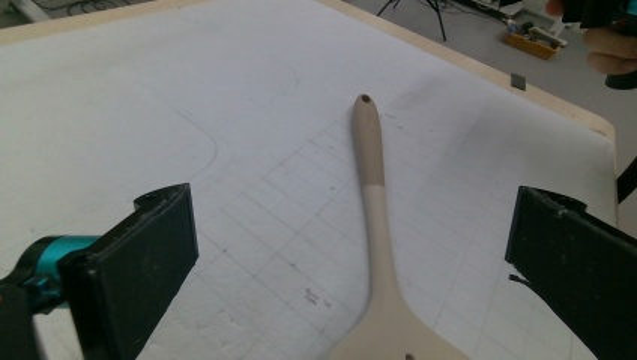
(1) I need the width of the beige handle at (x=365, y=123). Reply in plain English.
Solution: Roughly 2.1 cm.
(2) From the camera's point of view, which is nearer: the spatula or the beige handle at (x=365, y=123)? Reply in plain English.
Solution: It's the spatula.
